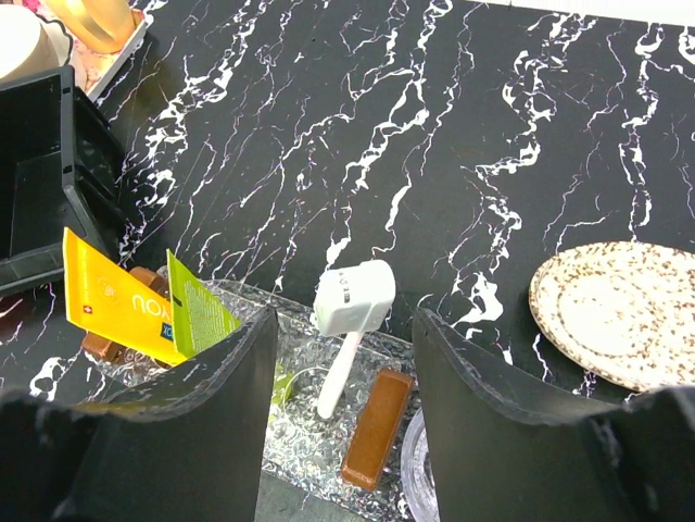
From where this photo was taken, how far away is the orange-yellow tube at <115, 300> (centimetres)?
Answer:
around 19.5 cm
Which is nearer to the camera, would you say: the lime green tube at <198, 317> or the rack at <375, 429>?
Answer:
the lime green tube
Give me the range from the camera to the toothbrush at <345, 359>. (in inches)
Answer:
around 7.5 in
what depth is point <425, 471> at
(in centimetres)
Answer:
around 20.7 cm
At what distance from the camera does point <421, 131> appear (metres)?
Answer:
around 0.403 m
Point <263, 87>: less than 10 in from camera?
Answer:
no
